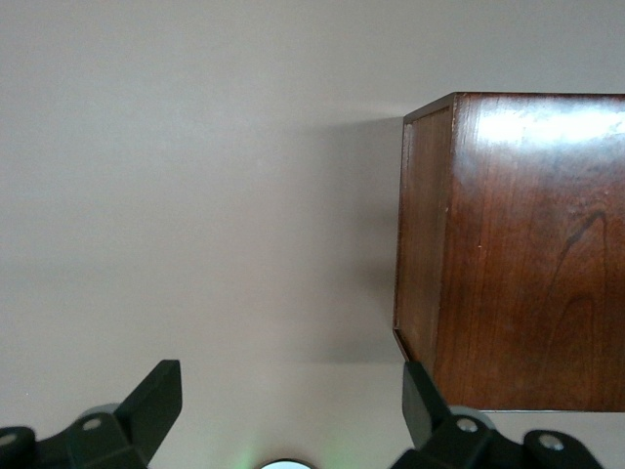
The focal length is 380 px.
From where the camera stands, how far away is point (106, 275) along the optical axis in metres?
0.615

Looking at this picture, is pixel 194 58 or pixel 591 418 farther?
pixel 591 418

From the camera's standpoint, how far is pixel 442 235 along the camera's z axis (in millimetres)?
391

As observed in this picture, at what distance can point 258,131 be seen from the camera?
572mm

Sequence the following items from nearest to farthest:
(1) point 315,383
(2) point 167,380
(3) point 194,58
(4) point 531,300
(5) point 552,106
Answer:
(2) point 167,380
(5) point 552,106
(4) point 531,300
(3) point 194,58
(1) point 315,383

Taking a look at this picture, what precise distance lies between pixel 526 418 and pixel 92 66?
917mm

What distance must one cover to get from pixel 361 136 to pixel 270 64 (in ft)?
0.560

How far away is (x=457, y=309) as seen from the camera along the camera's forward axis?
1.318 feet

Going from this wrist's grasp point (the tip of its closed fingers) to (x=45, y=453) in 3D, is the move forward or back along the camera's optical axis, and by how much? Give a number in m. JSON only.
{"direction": "back", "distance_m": 0.065}

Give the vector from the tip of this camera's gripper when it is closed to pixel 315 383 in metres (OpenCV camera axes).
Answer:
(0.011, 0.188, 0.489)

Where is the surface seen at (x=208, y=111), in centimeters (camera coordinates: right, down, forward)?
(-16.1, -19.0, 56.6)

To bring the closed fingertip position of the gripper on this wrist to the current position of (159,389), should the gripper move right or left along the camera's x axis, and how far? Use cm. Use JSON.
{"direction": "left", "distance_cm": 4.3}

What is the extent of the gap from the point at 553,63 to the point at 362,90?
284 mm

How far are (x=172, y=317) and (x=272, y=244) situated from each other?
0.691ft

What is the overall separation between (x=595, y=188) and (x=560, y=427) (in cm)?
51.2

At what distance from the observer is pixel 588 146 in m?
0.370

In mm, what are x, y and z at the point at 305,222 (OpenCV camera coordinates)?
(-16, -26, 599)

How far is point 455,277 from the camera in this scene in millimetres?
395

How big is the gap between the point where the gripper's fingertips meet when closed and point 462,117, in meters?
0.308

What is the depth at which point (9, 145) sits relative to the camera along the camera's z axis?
0.573 m

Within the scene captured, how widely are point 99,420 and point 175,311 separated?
0.557m

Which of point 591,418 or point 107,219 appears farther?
point 591,418

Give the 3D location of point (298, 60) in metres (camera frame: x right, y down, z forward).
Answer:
(-0.025, -0.261, 0.552)

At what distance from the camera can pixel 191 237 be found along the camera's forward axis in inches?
23.75

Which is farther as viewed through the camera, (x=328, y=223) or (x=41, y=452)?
(x=328, y=223)

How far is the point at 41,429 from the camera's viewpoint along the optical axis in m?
0.667

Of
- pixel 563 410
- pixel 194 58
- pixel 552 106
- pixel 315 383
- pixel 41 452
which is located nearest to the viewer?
pixel 41 452
